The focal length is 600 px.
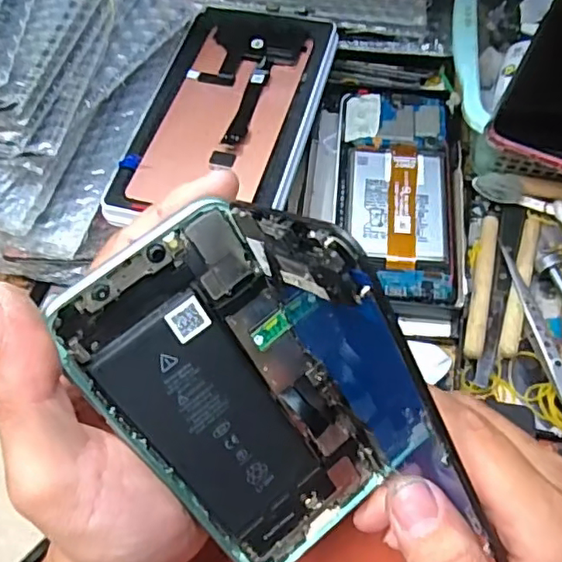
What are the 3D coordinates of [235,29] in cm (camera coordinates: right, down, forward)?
(-3.0, -16.7, 40.0)

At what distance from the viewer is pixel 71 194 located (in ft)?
1.10

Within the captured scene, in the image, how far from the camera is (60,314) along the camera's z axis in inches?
7.28

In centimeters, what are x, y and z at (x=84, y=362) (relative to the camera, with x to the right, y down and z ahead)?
(-6.3, 2.6, 19.2)

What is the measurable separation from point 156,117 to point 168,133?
0.050ft

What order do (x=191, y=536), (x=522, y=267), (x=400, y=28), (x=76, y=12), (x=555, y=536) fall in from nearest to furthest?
(x=555, y=536), (x=191, y=536), (x=76, y=12), (x=522, y=267), (x=400, y=28)

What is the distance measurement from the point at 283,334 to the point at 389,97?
256mm

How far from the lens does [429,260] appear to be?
35.9 centimetres

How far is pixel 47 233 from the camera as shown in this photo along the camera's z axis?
1.076 feet

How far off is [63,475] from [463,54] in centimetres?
33.5

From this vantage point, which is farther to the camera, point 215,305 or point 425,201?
point 425,201

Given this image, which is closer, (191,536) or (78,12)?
(191,536)

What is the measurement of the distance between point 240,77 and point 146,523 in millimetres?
278

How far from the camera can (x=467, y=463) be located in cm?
20.0

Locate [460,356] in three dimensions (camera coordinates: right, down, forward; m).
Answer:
(0.104, 0.044, 0.346)

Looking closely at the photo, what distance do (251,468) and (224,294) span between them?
7.2 cm

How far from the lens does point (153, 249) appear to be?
0.625 ft

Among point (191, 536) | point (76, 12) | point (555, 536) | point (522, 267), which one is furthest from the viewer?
point (522, 267)

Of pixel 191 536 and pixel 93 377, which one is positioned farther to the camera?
pixel 191 536

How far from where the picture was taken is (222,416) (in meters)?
0.22

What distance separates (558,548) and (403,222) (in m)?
0.22

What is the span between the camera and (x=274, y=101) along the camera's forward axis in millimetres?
370

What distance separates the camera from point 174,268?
0.648 ft
